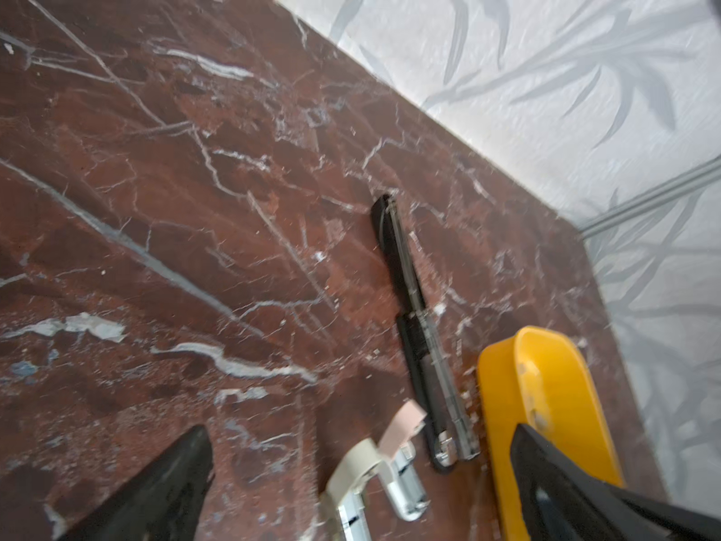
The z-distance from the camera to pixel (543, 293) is fifty-seven centimetres.
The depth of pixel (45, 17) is twenty-five centimetres.
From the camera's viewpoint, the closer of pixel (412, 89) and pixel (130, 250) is pixel (130, 250).
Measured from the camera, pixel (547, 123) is sixty-two centimetres away.
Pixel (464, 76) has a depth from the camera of fifty-five centimetres.
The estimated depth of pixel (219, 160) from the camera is twenty-nine centimetres.
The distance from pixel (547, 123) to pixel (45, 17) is seventy-five centimetres.
